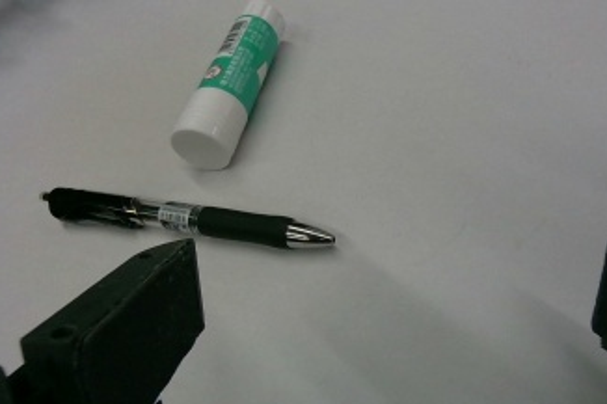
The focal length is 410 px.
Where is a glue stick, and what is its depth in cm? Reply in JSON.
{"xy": [213, 120], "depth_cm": 16.6}
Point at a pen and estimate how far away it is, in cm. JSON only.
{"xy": [79, 205], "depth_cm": 17.4}
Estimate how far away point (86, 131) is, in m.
0.225
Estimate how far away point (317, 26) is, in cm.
23.1
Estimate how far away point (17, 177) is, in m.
0.214
